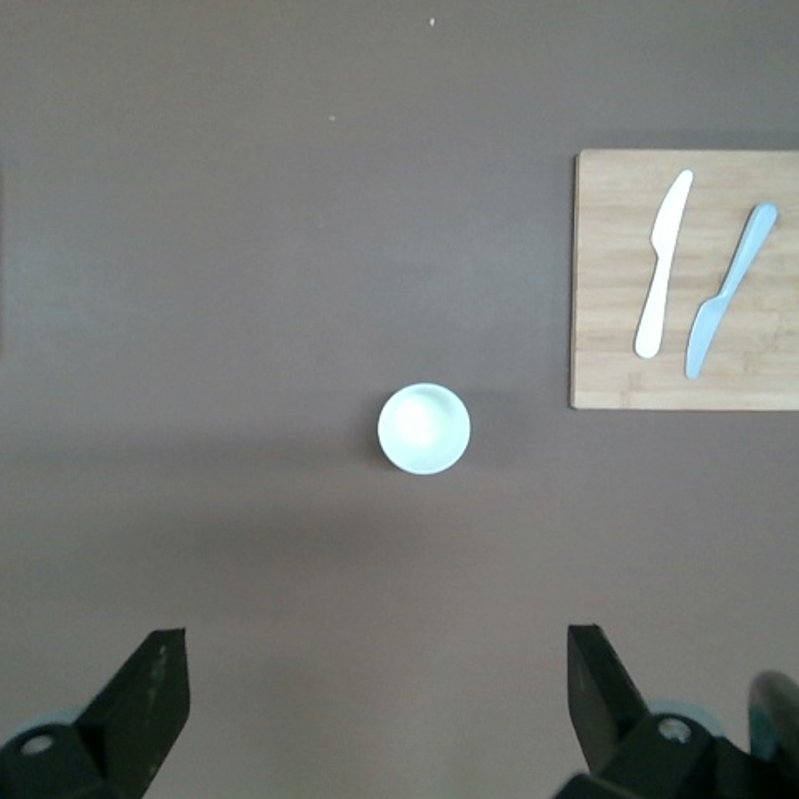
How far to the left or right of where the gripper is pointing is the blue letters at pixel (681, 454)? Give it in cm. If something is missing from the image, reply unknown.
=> unknown
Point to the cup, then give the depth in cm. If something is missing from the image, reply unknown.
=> (423, 430), 60 centimetres
